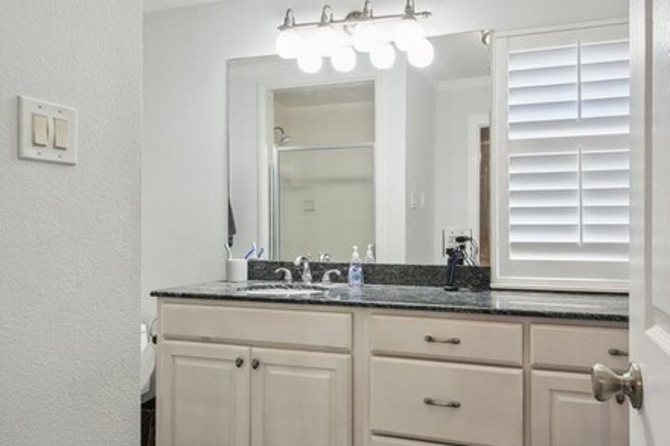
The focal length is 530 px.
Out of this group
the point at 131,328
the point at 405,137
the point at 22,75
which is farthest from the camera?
the point at 405,137

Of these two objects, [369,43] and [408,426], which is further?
[369,43]

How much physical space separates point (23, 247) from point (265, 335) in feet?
4.31

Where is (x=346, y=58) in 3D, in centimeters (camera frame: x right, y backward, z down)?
(6, -265, -82)

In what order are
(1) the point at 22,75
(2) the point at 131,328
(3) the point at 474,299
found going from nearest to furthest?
(1) the point at 22,75, (2) the point at 131,328, (3) the point at 474,299

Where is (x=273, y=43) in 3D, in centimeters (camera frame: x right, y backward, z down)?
(-32, -284, -95)

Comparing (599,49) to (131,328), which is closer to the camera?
(131,328)

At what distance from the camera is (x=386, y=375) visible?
195 centimetres

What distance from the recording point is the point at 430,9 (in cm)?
249

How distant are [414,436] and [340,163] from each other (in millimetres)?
1356

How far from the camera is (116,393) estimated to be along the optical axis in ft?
3.67

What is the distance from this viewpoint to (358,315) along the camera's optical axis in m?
2.02

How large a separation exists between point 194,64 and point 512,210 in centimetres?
190

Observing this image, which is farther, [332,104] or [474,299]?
[332,104]

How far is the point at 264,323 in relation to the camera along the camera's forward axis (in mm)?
2170

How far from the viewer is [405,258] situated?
253 cm

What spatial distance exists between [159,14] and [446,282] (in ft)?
7.20

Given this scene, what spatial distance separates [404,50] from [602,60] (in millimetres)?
888

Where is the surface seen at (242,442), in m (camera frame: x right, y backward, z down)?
(-0.36, -2.20, 0.89)

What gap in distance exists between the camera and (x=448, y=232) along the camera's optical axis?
2436mm

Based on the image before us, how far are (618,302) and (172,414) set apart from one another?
1.89 metres

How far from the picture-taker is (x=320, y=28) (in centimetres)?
264

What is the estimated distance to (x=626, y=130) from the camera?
2037mm
